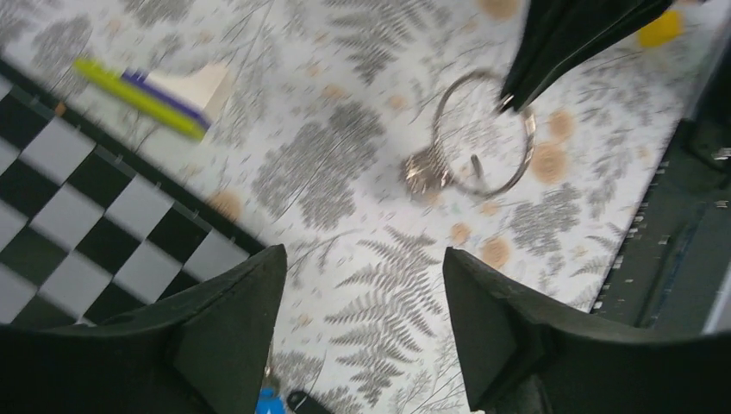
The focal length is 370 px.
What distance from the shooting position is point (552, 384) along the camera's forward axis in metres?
0.061

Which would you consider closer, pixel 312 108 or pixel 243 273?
pixel 243 273

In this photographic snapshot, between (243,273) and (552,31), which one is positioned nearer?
(243,273)

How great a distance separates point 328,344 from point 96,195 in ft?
0.718

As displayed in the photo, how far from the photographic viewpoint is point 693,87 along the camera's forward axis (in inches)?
15.66

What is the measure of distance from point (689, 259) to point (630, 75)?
0.660ft

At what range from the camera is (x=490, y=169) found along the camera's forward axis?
1.163 ft

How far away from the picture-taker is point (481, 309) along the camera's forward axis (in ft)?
0.322

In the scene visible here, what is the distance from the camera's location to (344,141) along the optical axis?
13.12 inches

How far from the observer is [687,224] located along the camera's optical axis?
1.257ft

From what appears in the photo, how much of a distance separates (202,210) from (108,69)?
145 mm

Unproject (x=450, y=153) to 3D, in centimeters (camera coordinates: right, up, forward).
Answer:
(7.8, 5.4, 34.9)

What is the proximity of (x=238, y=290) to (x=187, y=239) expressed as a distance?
0.217 meters

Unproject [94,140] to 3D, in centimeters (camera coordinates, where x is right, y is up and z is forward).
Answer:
(-20.9, 5.4, 28.1)

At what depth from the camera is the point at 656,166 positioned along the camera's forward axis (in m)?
0.385

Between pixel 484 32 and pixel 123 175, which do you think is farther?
pixel 484 32

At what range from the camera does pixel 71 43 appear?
0.301 m

